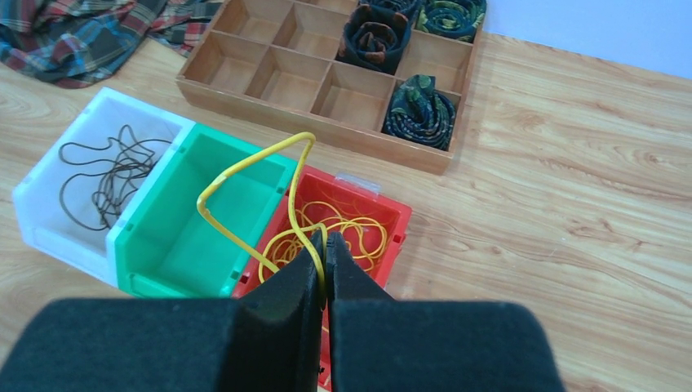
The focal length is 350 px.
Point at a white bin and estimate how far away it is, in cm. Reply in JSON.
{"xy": [51, 233], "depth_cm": 35.7}
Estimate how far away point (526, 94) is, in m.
0.484
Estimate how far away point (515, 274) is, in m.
0.390
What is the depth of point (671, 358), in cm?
35.9
